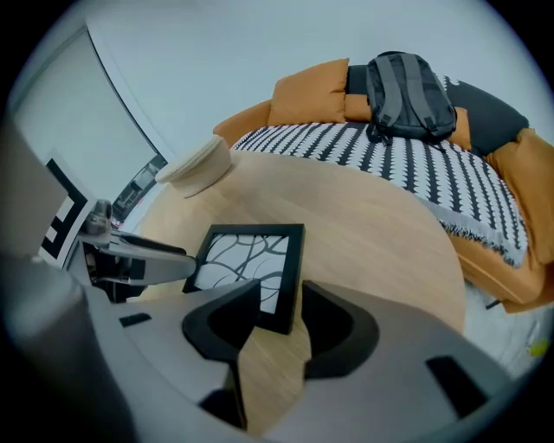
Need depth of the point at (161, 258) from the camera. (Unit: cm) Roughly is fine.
about 9 centimetres
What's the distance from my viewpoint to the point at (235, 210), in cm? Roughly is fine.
about 22 centimetres
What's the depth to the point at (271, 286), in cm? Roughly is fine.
about 12 centimetres
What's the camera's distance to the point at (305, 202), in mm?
about 183 millimetres
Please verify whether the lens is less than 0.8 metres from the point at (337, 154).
yes
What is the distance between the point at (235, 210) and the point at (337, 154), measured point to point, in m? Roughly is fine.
about 0.35 metres
